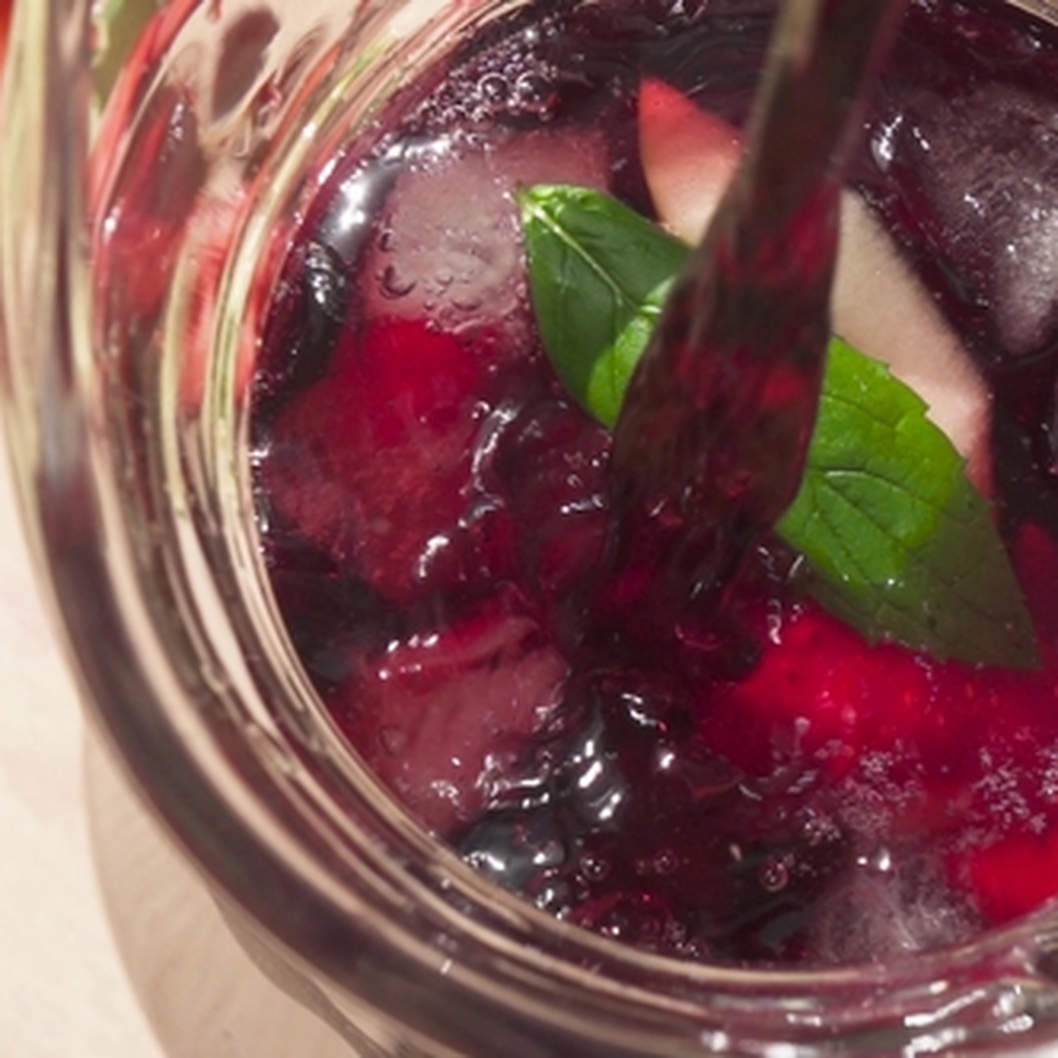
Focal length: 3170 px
(1) Estimate depth: the strawberry slice seen at (858, 272).
[A] 193 mm [B] 303 mm [C] 123 mm
Solution: B
(2) Find the true width of the red strawberry seen at (384, 457). In mm, please.
Solution: 25 mm
(3) Longest visible extent of the mint sprig?
[A] 38 mm [B] 108 mm [C] 64 mm
Solution: C
(4) What length does the strawberry slice seen at (858, 272) have?
[A] 45 mm [B] 29 mm [C] 12 mm [D] 19 mm
Solution: A
(5) How far from the camera would you say the red strawberry seen at (384, 457) is?
[A] 293 mm [B] 578 mm
Solution: A
(6) How far off is the mint sprig seen at (855, 454) from the red strawberry seen at (384, 457)?
[A] 44 mm [B] 219 mm [C] 128 mm [D] 75 mm
Solution: A
